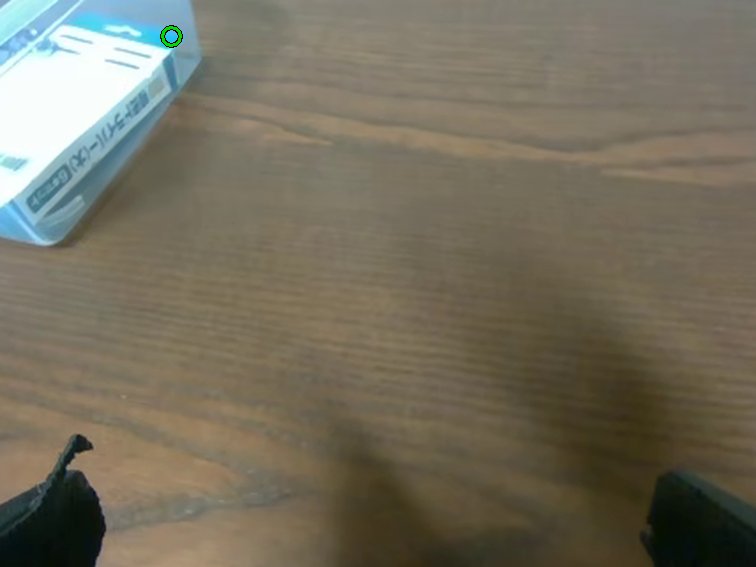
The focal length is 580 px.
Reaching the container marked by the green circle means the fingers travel 4.4 inches left, 3.0 inches up and 11.1 inches forward.
